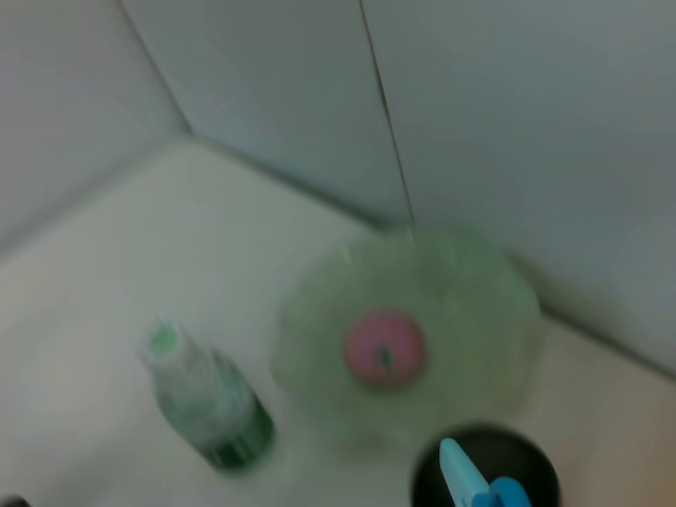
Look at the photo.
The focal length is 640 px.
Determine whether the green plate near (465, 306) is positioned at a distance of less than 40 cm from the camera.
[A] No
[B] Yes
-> [A] No
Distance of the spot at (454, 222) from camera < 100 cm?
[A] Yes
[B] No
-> [A] Yes
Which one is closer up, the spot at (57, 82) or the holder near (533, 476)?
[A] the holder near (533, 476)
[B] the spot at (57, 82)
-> [A] the holder near (533, 476)
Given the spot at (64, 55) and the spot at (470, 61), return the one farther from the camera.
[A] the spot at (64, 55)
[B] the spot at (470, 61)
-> [A] the spot at (64, 55)
